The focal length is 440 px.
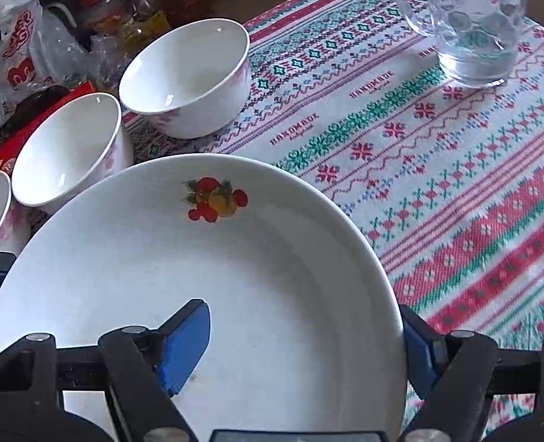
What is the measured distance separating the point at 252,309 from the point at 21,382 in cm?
9.5

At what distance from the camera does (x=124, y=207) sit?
175mm

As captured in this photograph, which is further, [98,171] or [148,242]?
[98,171]

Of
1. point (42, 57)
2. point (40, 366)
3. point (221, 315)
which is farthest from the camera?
point (42, 57)

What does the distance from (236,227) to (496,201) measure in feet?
0.551

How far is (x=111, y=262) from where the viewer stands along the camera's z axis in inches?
6.96

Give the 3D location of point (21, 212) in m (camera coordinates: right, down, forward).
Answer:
(-0.210, -0.005, 0.328)

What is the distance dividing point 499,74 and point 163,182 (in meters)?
0.252

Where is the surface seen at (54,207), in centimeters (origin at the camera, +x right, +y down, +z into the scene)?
(-15.6, -0.9, 29.2)

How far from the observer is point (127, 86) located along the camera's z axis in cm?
33.5

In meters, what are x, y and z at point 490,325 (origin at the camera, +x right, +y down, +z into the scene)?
(0.115, 0.056, 0.210)

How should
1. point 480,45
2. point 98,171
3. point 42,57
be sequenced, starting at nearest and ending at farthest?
point 480,45 < point 98,171 < point 42,57

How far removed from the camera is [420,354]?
0.328 feet

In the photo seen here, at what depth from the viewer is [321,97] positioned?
13.10 inches

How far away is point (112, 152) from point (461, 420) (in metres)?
0.293

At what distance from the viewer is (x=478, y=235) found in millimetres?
237

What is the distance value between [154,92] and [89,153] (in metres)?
0.077

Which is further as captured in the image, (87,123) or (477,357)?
(87,123)

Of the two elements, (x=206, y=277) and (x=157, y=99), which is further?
(x=157, y=99)

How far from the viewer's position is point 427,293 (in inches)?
9.09

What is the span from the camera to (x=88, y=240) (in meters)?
0.175

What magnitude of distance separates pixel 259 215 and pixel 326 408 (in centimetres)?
7.3

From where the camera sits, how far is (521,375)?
0.078 m
